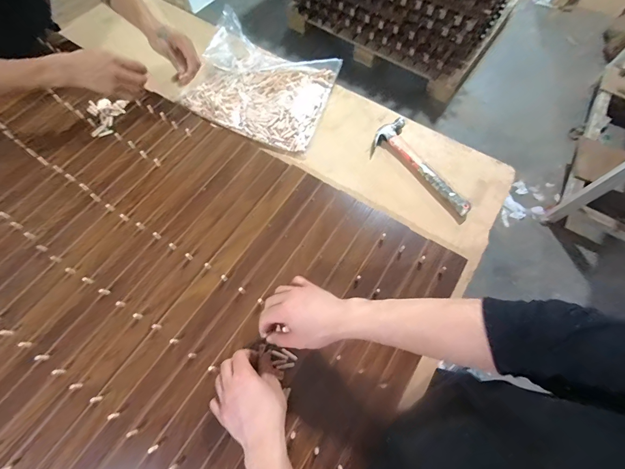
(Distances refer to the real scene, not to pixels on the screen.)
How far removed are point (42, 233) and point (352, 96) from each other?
71.6 centimetres

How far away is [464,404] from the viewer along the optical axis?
1.189ft

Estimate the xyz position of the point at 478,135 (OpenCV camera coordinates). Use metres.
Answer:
(1.015, -0.606, 1.855)

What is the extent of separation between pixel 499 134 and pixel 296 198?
1779 mm

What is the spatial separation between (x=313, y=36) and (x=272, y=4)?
0.30m

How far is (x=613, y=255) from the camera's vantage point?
1.48 metres

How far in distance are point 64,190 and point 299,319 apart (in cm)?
56.4

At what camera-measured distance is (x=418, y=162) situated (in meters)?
0.65

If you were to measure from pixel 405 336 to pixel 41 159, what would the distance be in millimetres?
773

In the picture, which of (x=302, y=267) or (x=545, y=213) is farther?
(x=545, y=213)

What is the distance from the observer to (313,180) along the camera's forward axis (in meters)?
0.63

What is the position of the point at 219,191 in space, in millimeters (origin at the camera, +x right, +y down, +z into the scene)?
(-187, -87, 611)

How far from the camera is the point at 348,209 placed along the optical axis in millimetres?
595

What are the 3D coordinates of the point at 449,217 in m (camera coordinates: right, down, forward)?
(0.279, -0.034, 0.619)

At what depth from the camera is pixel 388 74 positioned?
1.89 metres

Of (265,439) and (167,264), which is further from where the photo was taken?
(167,264)

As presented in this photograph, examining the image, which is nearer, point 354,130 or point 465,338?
point 465,338

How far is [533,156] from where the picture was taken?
1765 millimetres

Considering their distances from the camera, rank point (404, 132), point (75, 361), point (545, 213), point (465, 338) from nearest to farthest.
1. point (465, 338)
2. point (75, 361)
3. point (404, 132)
4. point (545, 213)

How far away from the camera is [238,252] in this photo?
568mm

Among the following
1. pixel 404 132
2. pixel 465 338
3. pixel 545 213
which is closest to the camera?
pixel 465 338

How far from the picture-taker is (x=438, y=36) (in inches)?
60.99

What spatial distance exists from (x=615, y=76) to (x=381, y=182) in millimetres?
2022
